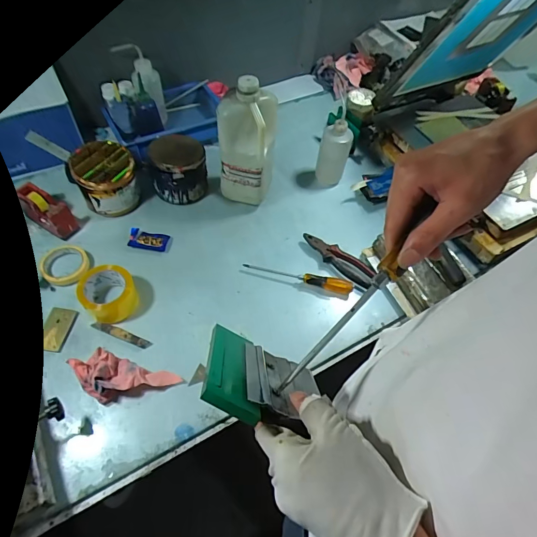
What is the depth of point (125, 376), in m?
0.640
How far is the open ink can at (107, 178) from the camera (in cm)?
88.7
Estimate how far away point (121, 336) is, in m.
0.737
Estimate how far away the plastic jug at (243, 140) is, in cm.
84.9
